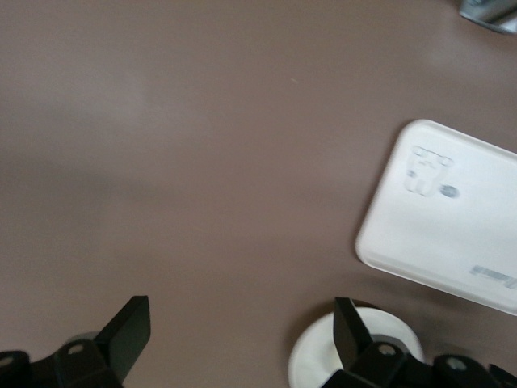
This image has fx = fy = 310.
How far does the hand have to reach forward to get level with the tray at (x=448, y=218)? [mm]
296 mm
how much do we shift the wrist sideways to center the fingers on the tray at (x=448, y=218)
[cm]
28.7 cm to the right
